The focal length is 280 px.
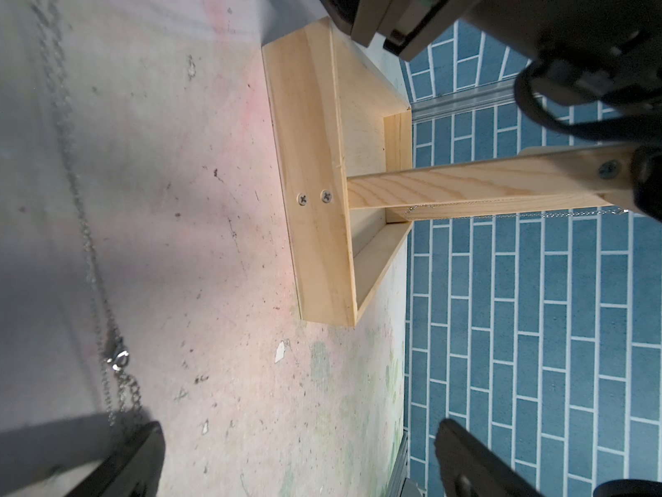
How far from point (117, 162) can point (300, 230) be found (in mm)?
103

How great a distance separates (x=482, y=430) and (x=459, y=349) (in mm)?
167

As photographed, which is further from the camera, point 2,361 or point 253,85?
point 253,85

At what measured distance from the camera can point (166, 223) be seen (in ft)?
0.31

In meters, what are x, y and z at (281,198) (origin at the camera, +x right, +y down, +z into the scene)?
(-0.032, -0.028, 0.168)

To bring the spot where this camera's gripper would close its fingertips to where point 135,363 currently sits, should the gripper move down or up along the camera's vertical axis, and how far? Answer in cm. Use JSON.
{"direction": "up", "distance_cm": 2.1}

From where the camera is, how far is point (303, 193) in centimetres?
16.5

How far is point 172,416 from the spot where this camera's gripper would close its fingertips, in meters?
0.05

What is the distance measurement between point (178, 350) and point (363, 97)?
0.28 m

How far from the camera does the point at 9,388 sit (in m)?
0.06

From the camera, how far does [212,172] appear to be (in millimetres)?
117

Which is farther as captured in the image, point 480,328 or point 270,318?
point 480,328

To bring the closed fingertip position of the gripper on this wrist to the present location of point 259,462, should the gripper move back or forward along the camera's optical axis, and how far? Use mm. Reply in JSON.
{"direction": "forward", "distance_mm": 52}

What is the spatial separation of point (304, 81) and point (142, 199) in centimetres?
10.6

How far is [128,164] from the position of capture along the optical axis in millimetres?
83

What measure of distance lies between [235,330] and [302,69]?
131 mm

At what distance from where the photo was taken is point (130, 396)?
80mm

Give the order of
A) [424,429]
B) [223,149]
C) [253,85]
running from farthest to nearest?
[424,429] > [253,85] > [223,149]

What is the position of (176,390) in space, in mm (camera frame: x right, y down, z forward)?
(-59, 50, 96)

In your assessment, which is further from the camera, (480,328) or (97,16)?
(480,328)

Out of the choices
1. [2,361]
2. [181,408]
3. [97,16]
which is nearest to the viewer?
[2,361]

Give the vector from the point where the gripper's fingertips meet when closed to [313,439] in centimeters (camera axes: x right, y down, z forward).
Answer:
(-0.3, 8.1, 11.5)

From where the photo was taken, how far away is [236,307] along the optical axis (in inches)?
5.07

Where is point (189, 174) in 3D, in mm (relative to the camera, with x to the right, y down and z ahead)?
(-56, -27, 105)

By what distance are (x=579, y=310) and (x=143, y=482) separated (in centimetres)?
74.5

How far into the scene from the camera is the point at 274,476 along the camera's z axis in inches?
6.21

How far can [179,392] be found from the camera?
0.318 feet
